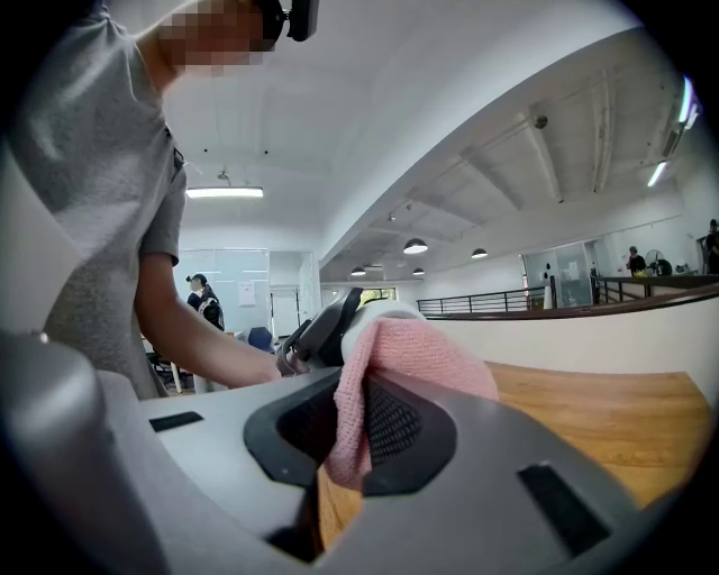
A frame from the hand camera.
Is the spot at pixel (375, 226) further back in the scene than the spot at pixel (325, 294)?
no
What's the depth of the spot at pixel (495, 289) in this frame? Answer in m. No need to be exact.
4.8 m
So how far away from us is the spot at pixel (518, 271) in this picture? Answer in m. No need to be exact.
4.2 m
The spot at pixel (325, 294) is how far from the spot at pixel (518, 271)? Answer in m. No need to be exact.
6.5 m
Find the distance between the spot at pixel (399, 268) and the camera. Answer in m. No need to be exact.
6.6 m
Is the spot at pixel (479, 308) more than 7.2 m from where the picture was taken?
no
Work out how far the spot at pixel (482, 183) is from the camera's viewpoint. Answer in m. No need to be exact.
3.2 m
